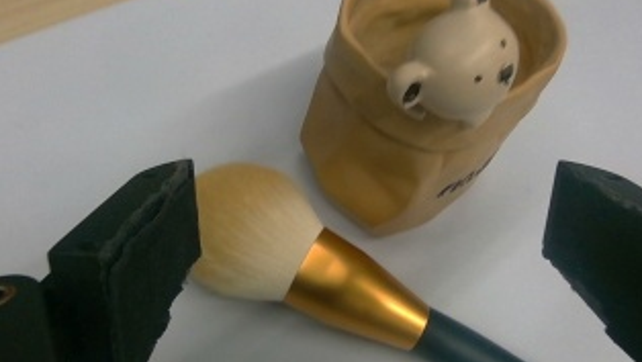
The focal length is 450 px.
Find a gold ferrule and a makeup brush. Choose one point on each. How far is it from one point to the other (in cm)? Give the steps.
Gold ferrule: pixel (344, 291), depth ≈ 15.0 cm
Makeup brush: pixel (274, 258), depth ≈ 14.8 cm
Offset in the image plane ≈ 2.6 cm
Depth offset = 15.0 - 14.8 = 0.2 cm
Distance = √(offset in the image plane² + depth offset²) = √(2.6² + 0.2²) = 2.6 cm
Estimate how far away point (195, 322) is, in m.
0.159
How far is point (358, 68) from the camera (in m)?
0.130
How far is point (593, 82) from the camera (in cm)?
24.3
